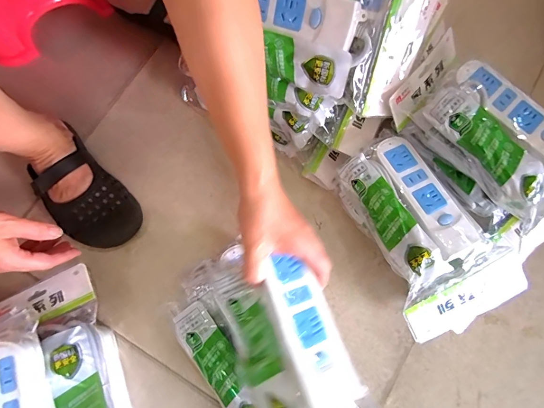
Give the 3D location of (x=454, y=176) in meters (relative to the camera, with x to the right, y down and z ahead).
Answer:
(0.261, -0.040, 0.467)

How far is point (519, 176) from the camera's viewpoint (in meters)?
0.363

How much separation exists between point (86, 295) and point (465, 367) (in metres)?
0.520

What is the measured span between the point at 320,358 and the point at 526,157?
31.6 cm

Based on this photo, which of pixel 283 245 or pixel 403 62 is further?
pixel 403 62

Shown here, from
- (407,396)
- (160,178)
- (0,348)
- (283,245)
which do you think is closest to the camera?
(283,245)

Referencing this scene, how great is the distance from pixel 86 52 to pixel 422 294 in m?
0.647

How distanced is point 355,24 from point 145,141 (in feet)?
1.225

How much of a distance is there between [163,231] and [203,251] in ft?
0.230

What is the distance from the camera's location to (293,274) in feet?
1.138

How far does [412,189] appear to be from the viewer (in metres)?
0.413

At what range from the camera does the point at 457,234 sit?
1.240 feet

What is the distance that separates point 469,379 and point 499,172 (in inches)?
11.24

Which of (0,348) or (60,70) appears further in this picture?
(60,70)

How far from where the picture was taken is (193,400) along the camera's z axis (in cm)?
46.5

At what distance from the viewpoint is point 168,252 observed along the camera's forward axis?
51.4 centimetres

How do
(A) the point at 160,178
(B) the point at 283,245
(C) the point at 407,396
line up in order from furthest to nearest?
(A) the point at 160,178 > (C) the point at 407,396 > (B) the point at 283,245

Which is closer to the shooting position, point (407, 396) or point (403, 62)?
point (403, 62)

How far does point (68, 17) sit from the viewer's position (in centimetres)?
59.5

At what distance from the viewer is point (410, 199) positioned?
40.8cm

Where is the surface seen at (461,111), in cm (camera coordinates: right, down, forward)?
(21.7, -10.6, 37.2)

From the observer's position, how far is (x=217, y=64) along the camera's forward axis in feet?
0.951

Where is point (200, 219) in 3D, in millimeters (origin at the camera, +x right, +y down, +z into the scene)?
(-108, 24, 524)
